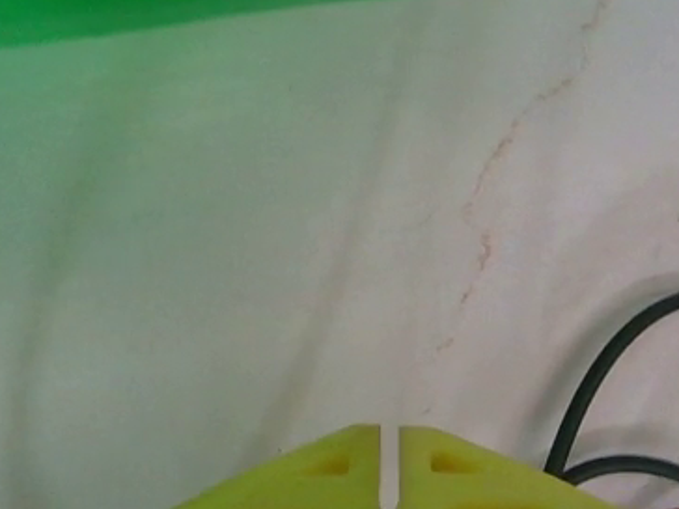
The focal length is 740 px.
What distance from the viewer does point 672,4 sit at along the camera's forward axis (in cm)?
14.9

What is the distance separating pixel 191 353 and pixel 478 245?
0.182ft

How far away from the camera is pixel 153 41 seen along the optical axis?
0.422 feet

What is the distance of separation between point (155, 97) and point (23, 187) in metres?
0.03

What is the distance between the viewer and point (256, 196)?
130 millimetres

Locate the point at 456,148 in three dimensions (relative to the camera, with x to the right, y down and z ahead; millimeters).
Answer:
(22, -20, 138)

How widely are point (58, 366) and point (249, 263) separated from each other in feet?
0.11

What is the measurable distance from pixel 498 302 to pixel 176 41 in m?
0.08

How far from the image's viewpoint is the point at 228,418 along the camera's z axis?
128mm

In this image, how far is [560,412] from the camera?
139 mm

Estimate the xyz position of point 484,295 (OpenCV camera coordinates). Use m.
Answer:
(0.027, 0.008, 0.137)

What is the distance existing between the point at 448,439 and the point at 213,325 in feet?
0.18

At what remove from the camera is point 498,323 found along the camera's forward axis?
0.14 m

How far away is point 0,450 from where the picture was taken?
0.12 metres

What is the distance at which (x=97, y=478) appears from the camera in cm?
12.4

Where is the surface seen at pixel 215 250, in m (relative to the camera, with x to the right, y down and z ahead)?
(-0.021, -0.001, 0.129)

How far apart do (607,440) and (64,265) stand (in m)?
0.10

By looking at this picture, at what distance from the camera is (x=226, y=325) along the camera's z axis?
0.13m
